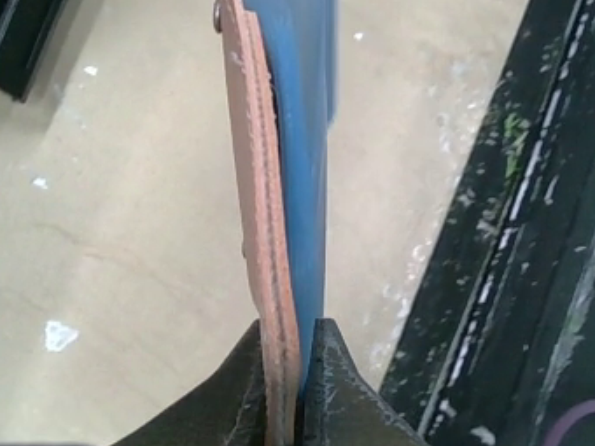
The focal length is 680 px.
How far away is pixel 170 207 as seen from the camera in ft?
1.304

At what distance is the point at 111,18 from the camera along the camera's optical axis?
0.408m

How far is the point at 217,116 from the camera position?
410 millimetres

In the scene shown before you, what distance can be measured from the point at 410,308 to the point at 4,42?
0.881ft

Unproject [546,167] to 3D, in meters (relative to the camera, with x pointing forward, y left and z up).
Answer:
(0.443, -0.166, 0.037)

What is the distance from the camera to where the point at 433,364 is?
1.350 ft

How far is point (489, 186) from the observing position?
435 millimetres

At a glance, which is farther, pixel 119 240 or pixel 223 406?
pixel 119 240

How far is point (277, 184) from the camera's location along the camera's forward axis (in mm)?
107

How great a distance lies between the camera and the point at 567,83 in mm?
455

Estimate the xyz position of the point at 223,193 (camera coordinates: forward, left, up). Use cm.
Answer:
(40.4, 4.3, 1.7)

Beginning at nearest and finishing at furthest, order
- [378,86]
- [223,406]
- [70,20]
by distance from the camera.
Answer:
[223,406]
[70,20]
[378,86]

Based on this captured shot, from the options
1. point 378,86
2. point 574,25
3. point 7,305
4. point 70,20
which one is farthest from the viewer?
point 574,25

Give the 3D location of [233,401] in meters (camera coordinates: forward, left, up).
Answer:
(0.098, 0.009, -0.026)

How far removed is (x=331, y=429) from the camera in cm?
8.7

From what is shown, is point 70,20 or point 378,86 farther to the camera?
point 378,86

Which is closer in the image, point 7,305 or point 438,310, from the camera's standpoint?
point 7,305

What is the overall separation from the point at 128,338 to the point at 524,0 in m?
0.341

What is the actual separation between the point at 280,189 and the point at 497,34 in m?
0.392

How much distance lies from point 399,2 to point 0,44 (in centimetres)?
24.2

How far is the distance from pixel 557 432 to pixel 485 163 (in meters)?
0.175

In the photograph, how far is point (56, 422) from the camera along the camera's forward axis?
370mm

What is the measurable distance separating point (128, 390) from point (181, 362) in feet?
0.104
